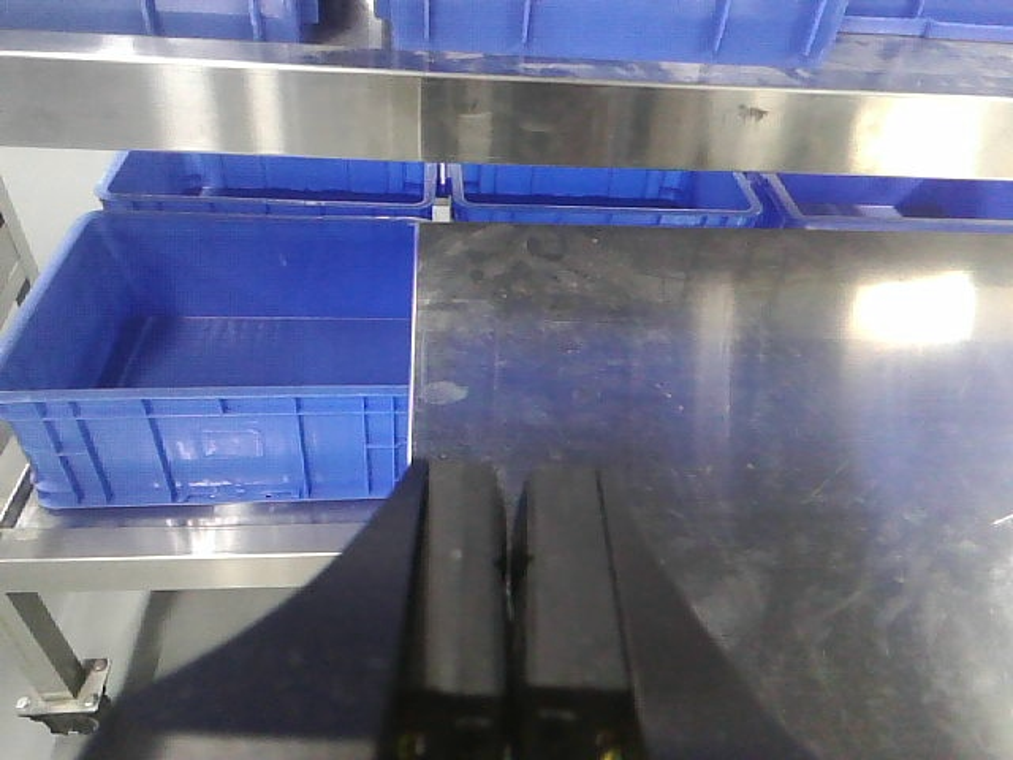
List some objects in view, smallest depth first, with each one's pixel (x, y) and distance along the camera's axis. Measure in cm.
- blue plastic crate: [159, 358]; 99.9 cm
- blue plastic crate: [136, 181]; 103.6 cm
- blue plastic crate: [499, 193]; 124.3 cm

